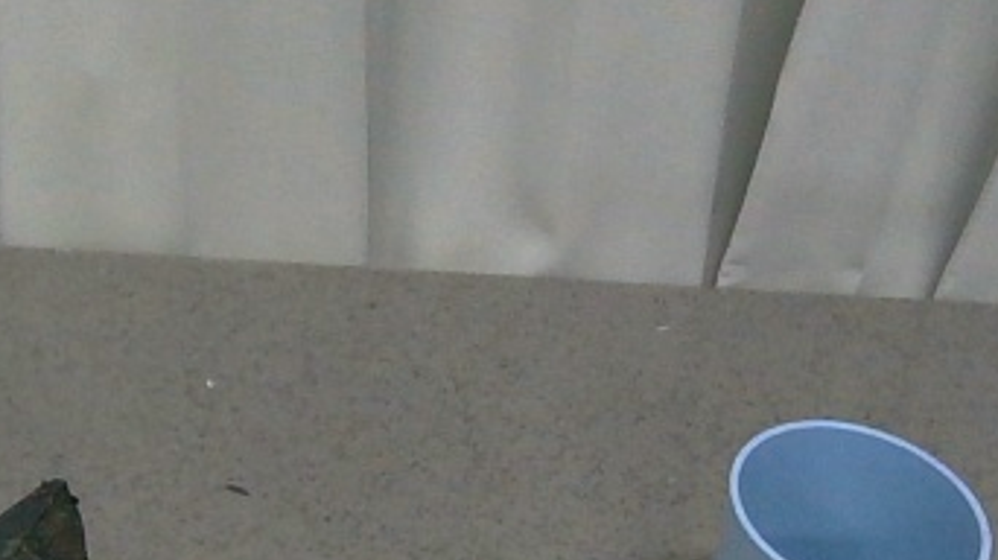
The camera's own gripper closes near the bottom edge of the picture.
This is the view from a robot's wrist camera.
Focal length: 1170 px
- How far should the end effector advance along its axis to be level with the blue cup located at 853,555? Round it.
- 23 cm.
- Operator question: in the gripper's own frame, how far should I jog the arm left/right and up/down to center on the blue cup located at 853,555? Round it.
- 13 cm to the right; 21 cm down.
